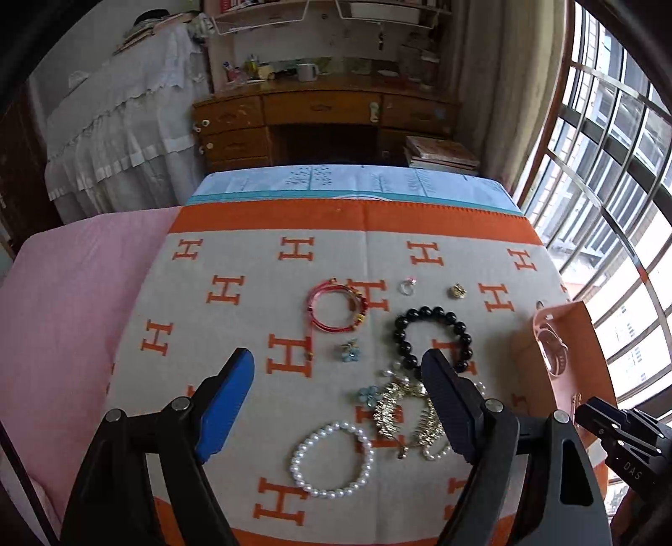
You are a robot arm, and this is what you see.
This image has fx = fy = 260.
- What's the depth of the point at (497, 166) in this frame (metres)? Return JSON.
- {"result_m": 0.637}
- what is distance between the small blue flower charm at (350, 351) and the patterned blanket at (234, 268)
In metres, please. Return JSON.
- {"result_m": 0.188}
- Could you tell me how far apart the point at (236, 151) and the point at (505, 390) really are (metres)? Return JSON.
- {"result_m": 1.300}
